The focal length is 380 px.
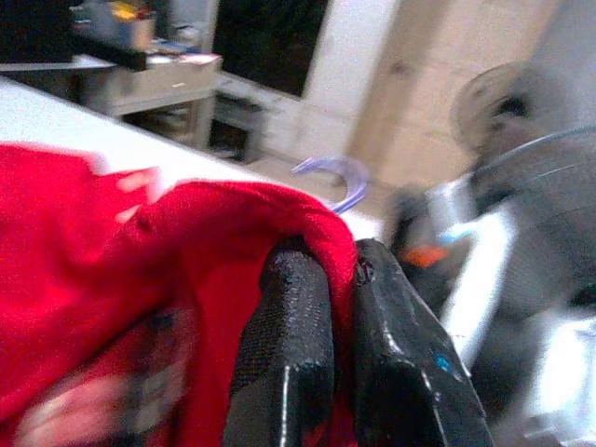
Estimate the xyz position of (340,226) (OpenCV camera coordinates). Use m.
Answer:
(0.008, 0.001, 0.076)

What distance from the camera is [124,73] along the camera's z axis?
956 millimetres

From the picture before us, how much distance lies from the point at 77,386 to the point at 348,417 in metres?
0.136

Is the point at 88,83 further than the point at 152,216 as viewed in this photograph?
Yes

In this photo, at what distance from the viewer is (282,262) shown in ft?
0.234

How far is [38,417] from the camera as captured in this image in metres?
0.151

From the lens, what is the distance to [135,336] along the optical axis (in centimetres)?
15.6

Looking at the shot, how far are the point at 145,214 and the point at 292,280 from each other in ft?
0.205

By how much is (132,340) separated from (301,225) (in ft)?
0.379

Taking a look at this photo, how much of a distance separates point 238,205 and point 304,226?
19mm

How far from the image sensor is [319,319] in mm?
61

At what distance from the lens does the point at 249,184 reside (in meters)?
0.087

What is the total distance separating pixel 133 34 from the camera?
99.1 centimetres

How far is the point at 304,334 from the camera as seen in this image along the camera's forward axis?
58 mm

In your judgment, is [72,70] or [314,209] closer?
[314,209]

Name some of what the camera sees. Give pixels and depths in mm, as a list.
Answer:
- red shirt [234, 242]: 97 mm

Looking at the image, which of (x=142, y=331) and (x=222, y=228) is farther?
(x=142, y=331)

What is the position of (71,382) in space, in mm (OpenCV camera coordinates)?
(-93, 65, 154)
